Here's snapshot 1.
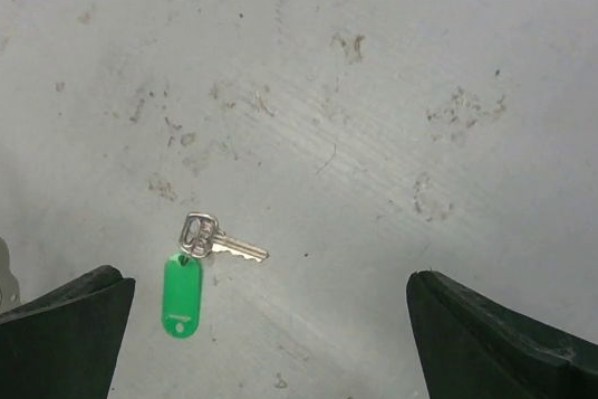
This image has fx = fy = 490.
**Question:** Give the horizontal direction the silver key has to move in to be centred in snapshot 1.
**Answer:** Right.

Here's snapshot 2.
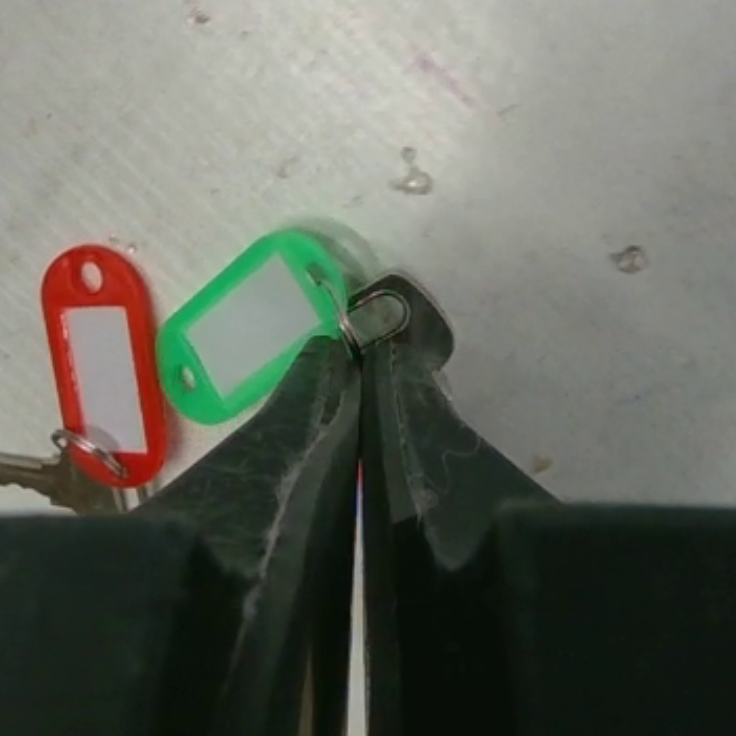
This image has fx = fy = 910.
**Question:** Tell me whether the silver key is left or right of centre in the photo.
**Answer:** Left.

